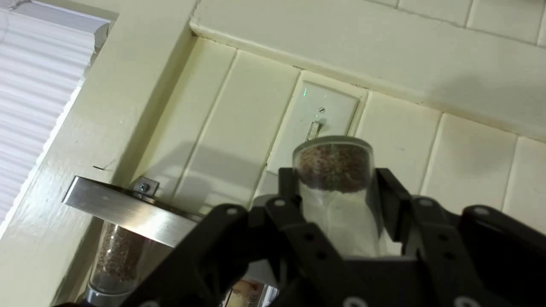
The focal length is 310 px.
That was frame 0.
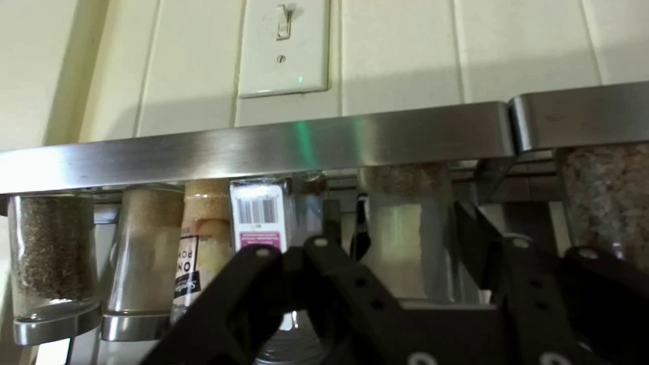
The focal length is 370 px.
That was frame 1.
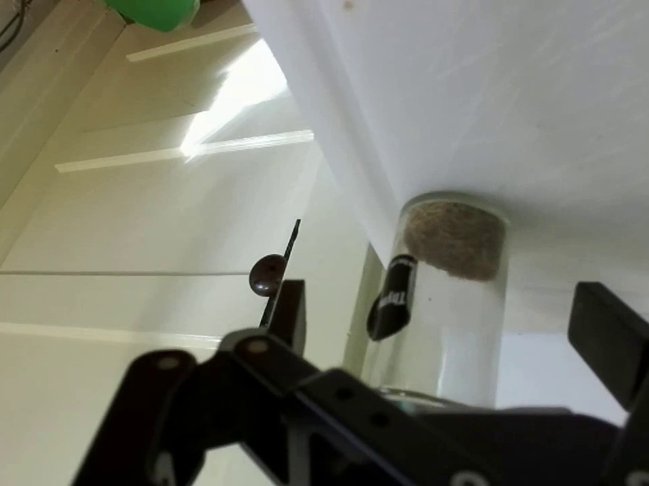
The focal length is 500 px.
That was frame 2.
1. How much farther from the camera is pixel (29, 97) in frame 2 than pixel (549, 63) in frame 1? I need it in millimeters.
1020 millimetres
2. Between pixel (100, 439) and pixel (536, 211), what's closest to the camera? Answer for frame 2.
Pixel (100, 439)
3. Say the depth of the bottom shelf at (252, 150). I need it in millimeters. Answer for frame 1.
Approx. 170 millimetres
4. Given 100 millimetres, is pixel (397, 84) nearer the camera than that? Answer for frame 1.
Nope
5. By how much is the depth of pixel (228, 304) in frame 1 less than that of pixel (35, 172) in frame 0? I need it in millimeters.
252 millimetres
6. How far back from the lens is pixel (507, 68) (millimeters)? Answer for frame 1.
Approx. 247 millimetres
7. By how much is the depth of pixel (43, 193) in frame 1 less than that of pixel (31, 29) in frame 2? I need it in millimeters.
1183 millimetres
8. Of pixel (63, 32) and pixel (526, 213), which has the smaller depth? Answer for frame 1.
Pixel (526, 213)
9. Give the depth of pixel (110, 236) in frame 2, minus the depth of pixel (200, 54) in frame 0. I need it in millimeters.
554 millimetres
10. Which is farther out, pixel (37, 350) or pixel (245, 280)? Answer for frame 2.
Pixel (37, 350)
